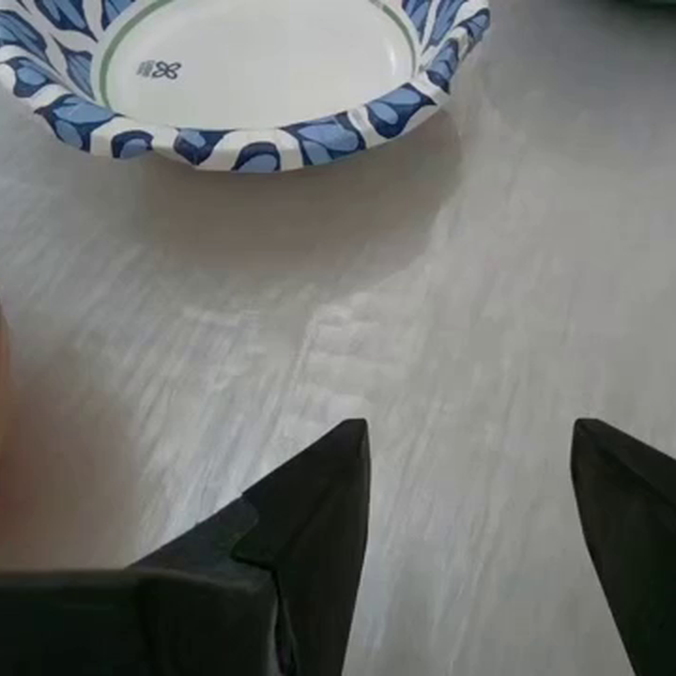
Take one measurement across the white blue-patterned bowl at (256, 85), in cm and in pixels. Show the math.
Real size: about 15.5 cm
Edges: (6, 86), (449, 86)
Apparent size = 449 - 6 = 443 px
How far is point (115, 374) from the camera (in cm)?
20.1
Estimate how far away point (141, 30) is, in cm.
27.7
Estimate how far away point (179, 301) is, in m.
0.22
